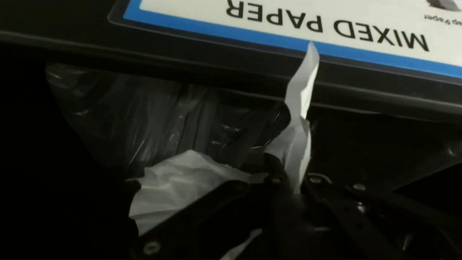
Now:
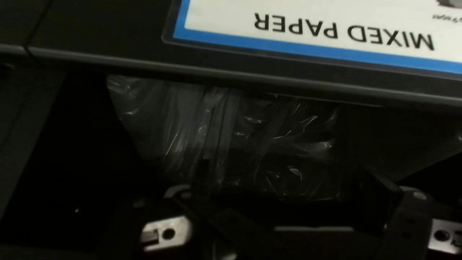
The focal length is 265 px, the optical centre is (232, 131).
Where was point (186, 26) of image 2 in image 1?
[141, 7]
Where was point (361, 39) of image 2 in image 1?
[349, 34]
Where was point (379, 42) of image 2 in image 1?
[369, 39]
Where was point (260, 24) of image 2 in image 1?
[232, 11]
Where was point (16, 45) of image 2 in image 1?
out of view
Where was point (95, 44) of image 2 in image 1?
[18, 21]
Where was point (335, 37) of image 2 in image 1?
[319, 30]
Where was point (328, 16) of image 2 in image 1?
[312, 8]
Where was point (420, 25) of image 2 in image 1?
[412, 24]
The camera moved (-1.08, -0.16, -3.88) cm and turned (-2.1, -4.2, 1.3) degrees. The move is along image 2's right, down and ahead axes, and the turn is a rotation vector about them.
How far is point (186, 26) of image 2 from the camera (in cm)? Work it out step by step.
Match in image 1: (141, 7)
Lens distortion: small
With the camera's turn undone = (141, 7) rotated by (2.1, 4.2, -1.3) degrees = (158, 0)
Disparity in x = 158 - 186 = -28 px
Pixels from centre = 158 - 232 = -74 px
Depth = (focal length · move right - pixels from centre · move ahead) / disparity = (265 · (-1.08) - (-74) · (-3.88)) / (-28) = (-286.2 - 287.12) / (-28) = -573.32 / (-28) = 20.5 cm
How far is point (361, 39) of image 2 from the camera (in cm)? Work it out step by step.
Match in image 1: (349, 34)
Lens distortion: small
With the camera's turn undone = (349, 34) rotated by (2.1, 4.2, -1.3) degrees = (372, 16)
Disparity in y = 16 - 39 = -23 px
Pixels from centre = 16 - 131 = -115 px
Depth = (focal length · move down - pixels from centre · move ahead) / disparity = (265 · (-0.16) - (-115) · (-3.88)) / (-23) = (-42.4 - 446.2) / (-23) = -488.6 / (-23) = 21.2 cm
